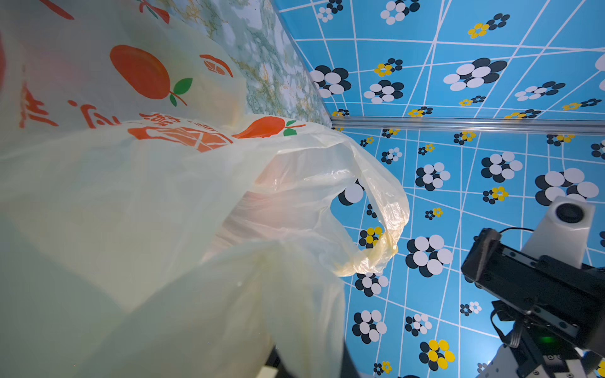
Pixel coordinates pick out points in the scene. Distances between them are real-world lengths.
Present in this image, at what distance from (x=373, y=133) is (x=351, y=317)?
678 mm

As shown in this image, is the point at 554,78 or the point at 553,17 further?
the point at 554,78

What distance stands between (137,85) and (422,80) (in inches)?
27.24

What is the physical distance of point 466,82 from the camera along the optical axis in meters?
0.62

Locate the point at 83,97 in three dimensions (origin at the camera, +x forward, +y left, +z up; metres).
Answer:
(0.165, 0.181, 0.057)

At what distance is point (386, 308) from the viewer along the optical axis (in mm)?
745

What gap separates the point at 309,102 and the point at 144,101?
53.0 cm

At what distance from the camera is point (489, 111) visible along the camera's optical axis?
2.350ft

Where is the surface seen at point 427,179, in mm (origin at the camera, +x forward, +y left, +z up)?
(797, -419, -15)

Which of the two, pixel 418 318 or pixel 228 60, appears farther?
pixel 418 318

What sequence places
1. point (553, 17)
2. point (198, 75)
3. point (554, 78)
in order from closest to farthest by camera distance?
point (198, 75)
point (553, 17)
point (554, 78)

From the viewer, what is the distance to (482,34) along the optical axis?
1.578 feet

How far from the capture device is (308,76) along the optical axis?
0.67 m

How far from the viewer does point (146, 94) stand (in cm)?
19.8

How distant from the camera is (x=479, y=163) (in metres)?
0.75

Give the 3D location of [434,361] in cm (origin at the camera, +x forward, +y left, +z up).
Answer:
(66.8, -37.3, -54.9)

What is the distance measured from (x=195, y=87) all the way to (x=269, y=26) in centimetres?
31.2

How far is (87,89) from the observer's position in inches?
6.58

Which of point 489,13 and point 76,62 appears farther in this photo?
point 489,13

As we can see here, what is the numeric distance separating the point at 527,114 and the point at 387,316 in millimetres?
780

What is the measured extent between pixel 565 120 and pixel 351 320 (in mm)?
944

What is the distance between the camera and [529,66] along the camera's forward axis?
0.54 metres

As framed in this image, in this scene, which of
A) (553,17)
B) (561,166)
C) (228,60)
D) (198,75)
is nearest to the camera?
(198,75)
